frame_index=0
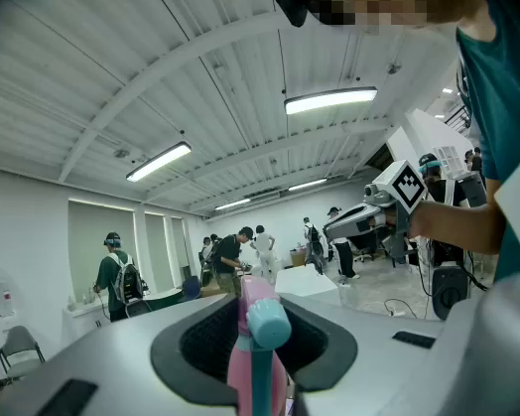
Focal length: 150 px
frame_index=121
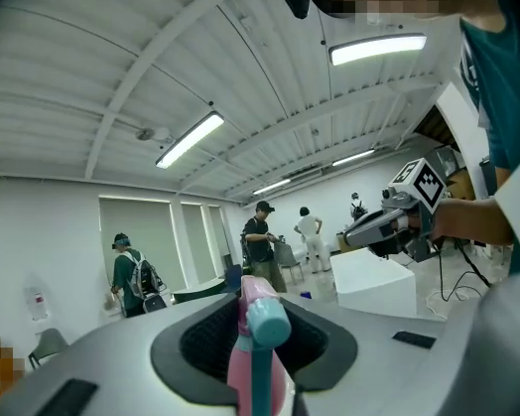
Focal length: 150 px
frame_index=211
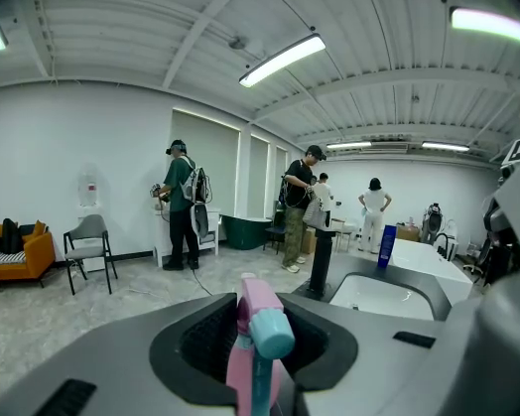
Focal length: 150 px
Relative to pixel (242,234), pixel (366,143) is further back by 0.4 meters.
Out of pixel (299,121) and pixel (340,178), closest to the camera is pixel (299,121).
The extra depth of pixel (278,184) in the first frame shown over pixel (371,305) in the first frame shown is 2.7 meters.
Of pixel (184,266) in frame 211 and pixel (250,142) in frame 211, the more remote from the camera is pixel (250,142) in frame 211.
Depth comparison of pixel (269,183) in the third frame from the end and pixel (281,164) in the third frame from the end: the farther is pixel (269,183) in the third frame from the end.
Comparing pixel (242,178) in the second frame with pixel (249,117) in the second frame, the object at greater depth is pixel (242,178) in the second frame.
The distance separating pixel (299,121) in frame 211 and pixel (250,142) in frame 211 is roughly 1.3 meters.
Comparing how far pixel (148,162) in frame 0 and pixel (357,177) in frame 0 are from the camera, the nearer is pixel (148,162) in frame 0.
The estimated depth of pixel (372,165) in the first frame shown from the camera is 4.1 meters.
